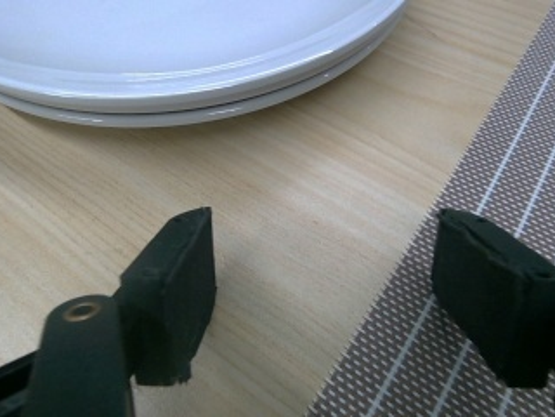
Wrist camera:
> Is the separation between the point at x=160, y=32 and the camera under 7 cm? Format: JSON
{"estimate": false}
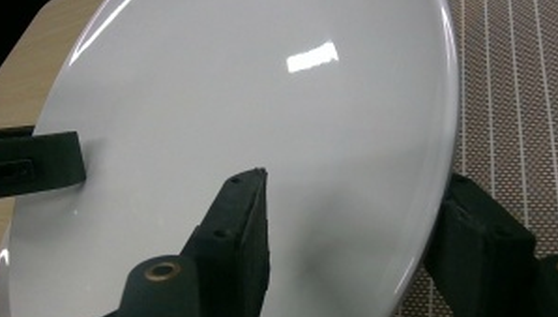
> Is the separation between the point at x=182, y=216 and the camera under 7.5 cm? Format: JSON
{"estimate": false}
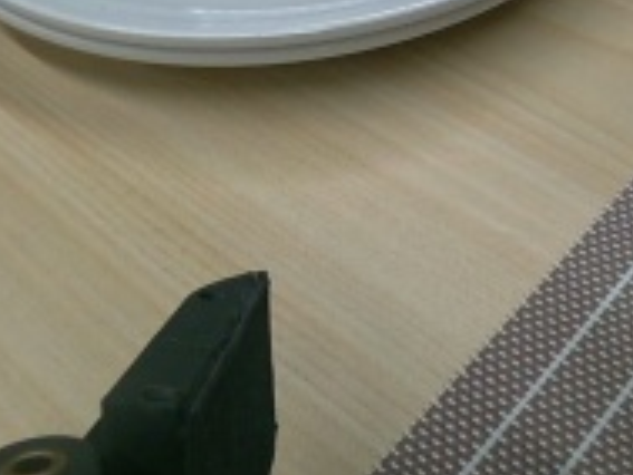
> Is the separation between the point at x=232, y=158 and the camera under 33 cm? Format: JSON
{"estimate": true}
